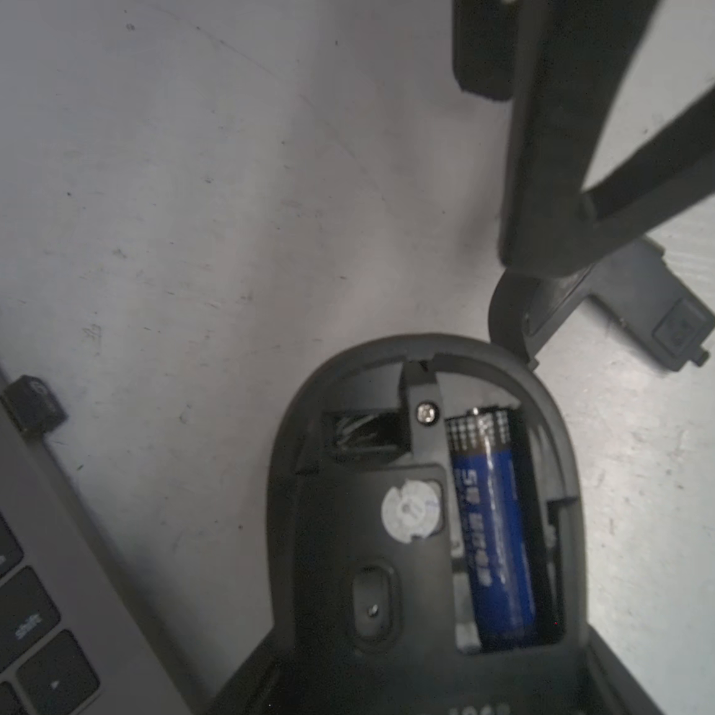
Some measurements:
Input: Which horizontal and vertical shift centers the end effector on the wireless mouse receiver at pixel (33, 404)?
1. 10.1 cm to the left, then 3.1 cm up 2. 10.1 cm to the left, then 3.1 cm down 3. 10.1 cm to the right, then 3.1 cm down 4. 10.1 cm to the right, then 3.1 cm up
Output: 1. 10.1 cm to the left, then 3.1 cm up
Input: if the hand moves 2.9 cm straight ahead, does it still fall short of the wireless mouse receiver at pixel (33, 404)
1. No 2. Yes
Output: 2. Yes
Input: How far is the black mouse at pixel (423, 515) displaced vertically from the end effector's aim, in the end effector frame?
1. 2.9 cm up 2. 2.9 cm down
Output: 1. 2.9 cm up
